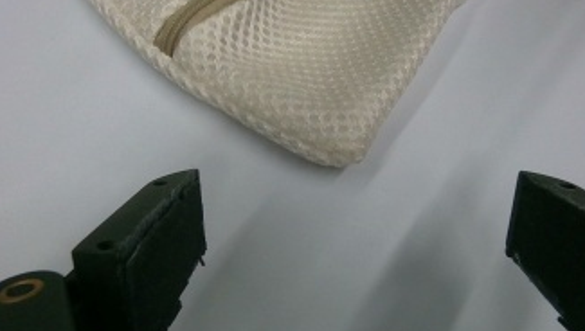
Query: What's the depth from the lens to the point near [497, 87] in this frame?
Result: Maybe 14.5 centimeters.
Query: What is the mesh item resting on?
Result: A smooth, pale surface
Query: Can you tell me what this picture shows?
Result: A cream-coloured mesh fabric item with a tan strip lies on a plain pale surface, with the dark jaws of a gripper in the lower corners.
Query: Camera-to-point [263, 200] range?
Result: Close to 12.7 centimeters.
